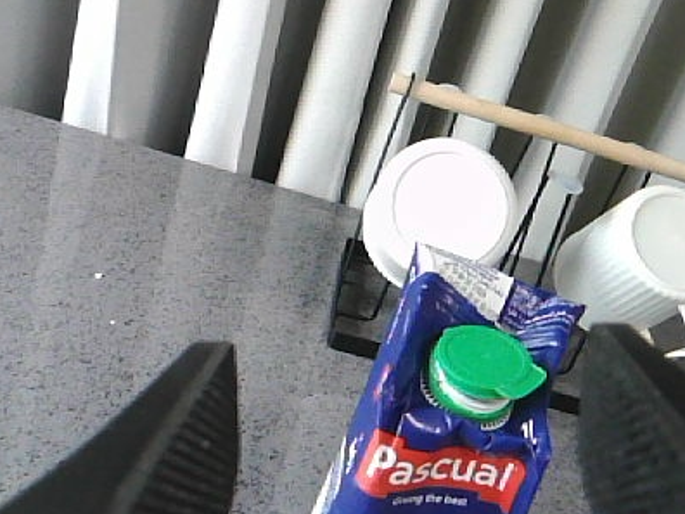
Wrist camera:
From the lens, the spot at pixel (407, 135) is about 28 in away.
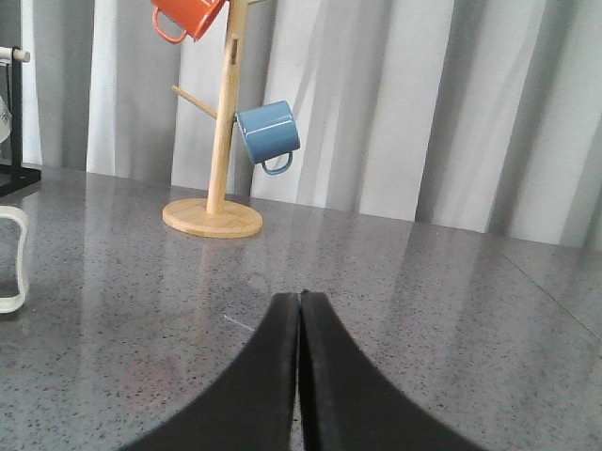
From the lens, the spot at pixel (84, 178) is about 27 in away.
